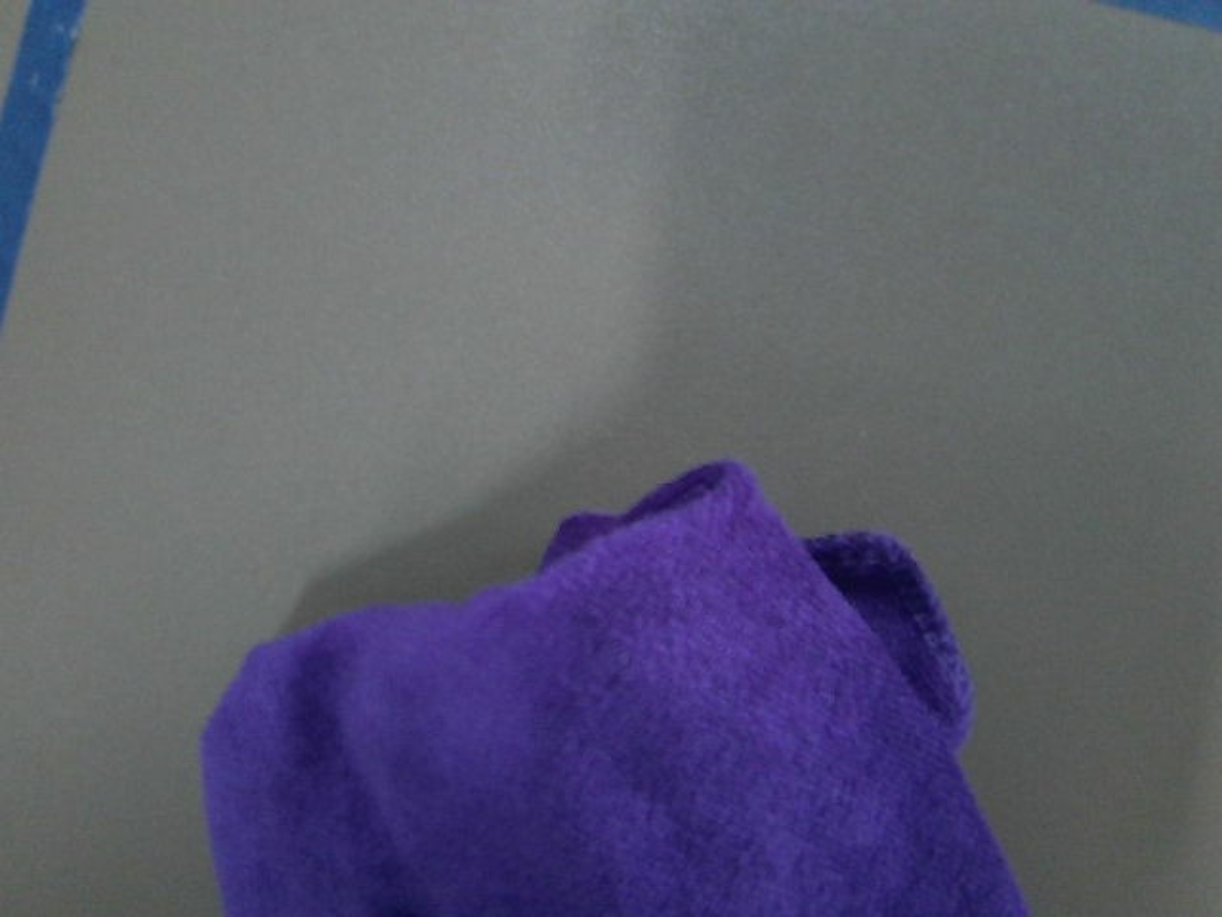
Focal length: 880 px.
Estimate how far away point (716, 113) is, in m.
0.16
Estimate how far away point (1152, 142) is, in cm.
16.2
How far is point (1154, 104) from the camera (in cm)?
16.2
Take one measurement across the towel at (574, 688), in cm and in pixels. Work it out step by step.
True span ≈ 12.1 cm
Opposite edges: (228, 688), (970, 688)
Span in pixels = 970 - 228 = 742 px
